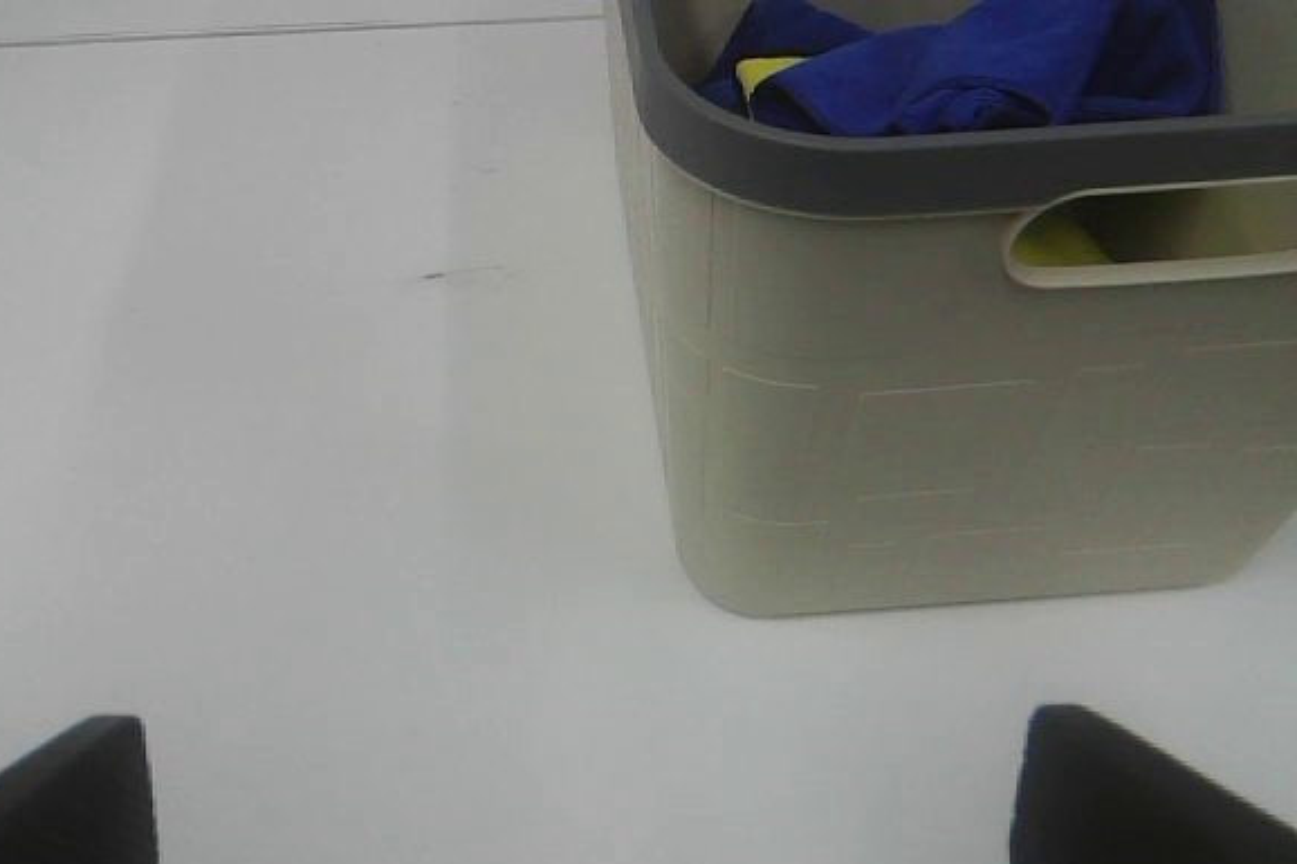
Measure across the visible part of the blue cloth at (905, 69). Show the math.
Real span ≈ 23.1 cm
Edges: (714, 69), (1224, 69)
Span in the image = 1224 - 714 = 510 px
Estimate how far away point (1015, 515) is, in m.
0.365
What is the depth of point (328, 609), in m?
0.426
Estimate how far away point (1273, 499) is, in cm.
36.5
